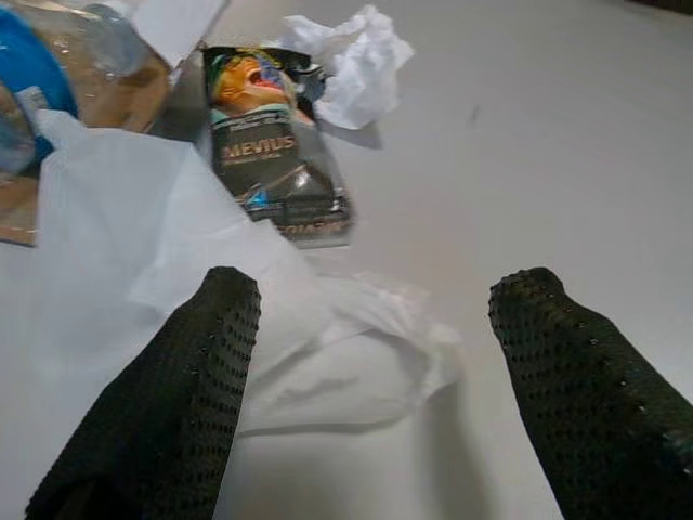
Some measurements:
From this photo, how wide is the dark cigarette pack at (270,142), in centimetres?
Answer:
about 4.8 cm
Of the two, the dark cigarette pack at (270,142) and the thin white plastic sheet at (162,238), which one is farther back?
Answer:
the dark cigarette pack
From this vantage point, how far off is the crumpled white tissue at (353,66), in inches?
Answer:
about 9.1 in
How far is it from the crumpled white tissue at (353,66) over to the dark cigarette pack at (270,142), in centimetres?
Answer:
about 8.7 cm
